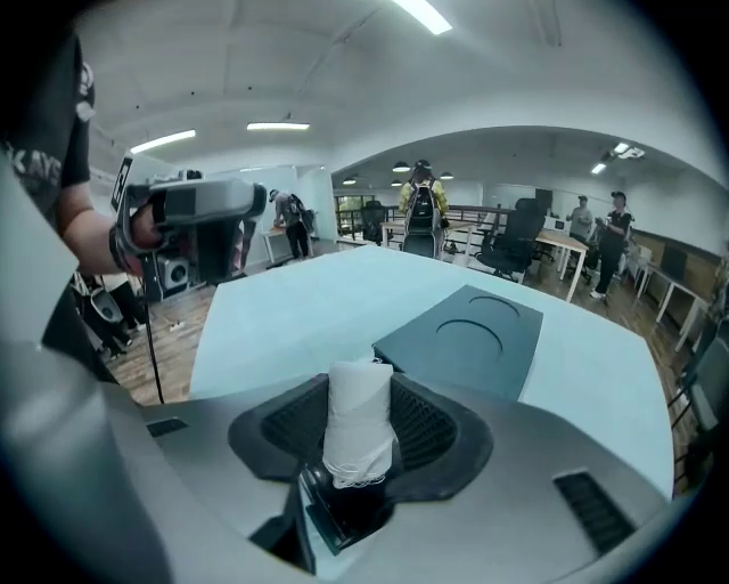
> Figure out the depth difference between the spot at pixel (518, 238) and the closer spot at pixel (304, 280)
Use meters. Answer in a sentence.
The spot at pixel (518, 238) is farther by 0.73 metres.
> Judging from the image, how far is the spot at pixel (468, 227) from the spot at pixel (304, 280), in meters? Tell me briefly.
2.48 metres
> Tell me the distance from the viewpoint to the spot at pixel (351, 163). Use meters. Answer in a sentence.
I'd estimate 3.79 metres.
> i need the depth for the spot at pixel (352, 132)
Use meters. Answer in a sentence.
It's 3.36 metres away.
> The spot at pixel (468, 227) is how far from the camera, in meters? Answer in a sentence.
It's 2.14 metres away.
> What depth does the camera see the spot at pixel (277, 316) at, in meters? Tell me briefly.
0.38 metres, roughly.
